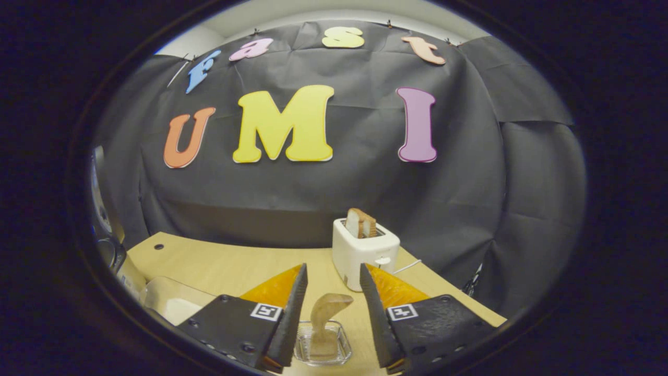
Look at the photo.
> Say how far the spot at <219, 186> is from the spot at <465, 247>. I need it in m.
1.026m.
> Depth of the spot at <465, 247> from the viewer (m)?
0.545m.
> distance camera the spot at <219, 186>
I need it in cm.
53.7cm.
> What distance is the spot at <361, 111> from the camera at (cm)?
48.4cm.
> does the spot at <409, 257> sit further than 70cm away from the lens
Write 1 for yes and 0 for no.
0
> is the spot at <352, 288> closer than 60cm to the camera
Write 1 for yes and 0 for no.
1
